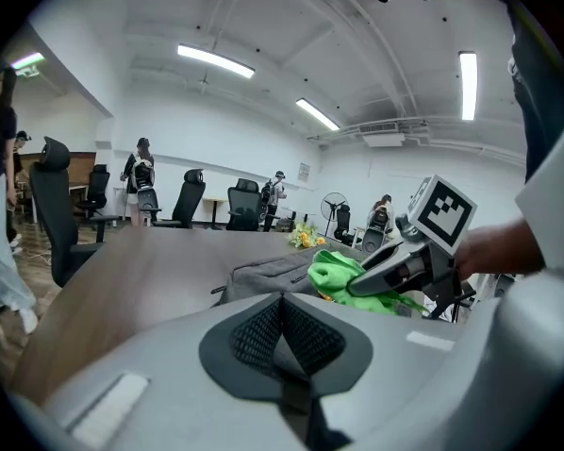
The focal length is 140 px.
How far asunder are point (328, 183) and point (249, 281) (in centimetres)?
473.6

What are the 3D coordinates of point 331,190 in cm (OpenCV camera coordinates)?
(158.6, -113.5, 435.7)

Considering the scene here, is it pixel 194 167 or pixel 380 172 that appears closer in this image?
pixel 194 167

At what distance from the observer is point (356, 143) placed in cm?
367.8

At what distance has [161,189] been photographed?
245.4 centimetres

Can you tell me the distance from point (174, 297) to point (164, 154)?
339.6 cm

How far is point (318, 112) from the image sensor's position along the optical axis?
2.30 meters

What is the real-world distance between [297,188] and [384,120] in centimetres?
297.0

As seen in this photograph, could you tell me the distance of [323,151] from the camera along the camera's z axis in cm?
459.1

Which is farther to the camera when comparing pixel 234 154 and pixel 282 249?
pixel 234 154

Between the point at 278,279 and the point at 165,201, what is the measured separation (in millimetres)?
3452

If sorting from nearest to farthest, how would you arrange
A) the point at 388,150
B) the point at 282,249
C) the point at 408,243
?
the point at 408,243 → the point at 282,249 → the point at 388,150

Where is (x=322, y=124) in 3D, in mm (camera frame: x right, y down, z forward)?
(1106, -2794, 3360)

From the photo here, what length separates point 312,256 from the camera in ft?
1.40

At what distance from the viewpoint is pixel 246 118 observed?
293.4 cm

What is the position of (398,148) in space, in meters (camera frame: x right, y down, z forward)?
(2.972, -1.961, 2.773)

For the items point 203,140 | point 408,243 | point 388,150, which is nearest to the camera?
point 408,243

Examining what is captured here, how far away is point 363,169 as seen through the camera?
11.622 feet

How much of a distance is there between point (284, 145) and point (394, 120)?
2.79 m

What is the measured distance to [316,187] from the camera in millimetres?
4848

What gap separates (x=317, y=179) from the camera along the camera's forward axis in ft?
15.82

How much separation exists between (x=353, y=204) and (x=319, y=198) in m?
1.25

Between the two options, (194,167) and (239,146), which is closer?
(194,167)
